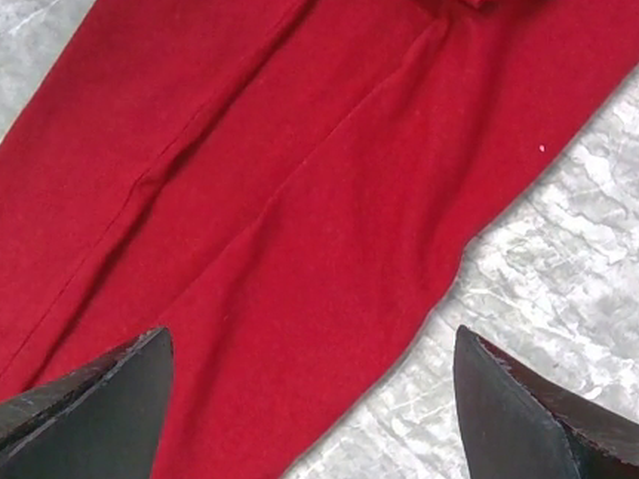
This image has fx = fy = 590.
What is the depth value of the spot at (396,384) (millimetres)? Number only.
296
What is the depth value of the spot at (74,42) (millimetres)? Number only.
360
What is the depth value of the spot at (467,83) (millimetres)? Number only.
290
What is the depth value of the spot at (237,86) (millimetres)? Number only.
329
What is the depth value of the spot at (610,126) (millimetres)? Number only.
280
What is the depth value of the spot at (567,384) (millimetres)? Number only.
275
